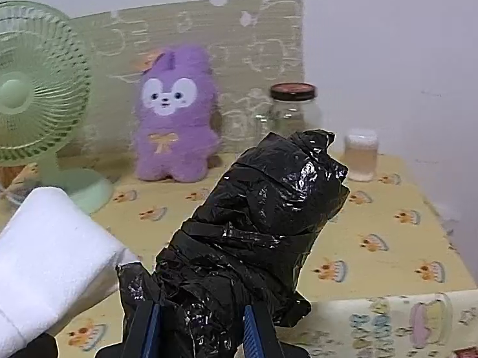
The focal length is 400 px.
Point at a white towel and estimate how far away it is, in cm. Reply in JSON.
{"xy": [50, 263], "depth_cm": 13.9}
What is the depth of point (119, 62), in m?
0.660
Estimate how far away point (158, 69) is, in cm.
61.6
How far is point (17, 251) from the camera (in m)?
0.142
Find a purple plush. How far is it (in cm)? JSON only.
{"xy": [176, 140], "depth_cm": 60.3}
